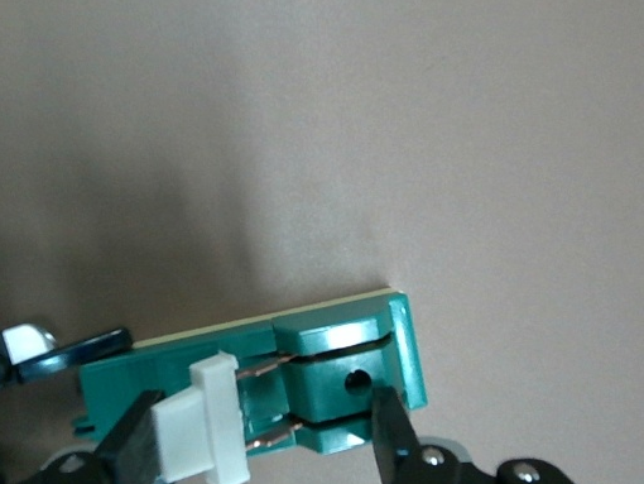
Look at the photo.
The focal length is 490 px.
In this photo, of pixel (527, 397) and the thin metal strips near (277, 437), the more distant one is pixel (527, 397).
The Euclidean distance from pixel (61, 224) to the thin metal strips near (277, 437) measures 5 inches.
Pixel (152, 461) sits 5 inches from the camera.
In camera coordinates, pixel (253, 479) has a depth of 8 inches.
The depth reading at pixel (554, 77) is 9 inches.
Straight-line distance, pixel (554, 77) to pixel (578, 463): 7 inches.
